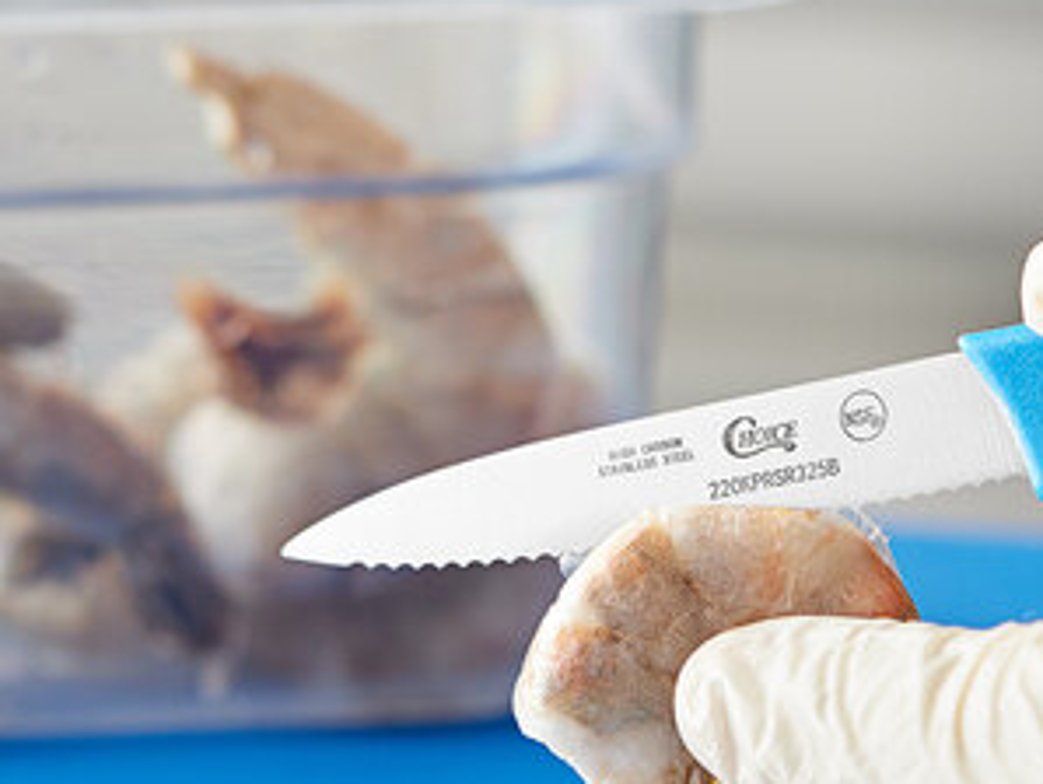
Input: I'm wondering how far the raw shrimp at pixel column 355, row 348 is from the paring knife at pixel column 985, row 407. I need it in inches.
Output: Approximately 5.2 inches.
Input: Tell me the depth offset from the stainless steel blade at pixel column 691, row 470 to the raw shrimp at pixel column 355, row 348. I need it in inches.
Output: Approximately 3.8 inches.
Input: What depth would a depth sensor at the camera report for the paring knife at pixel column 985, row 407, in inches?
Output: Approximately 19.3 inches.
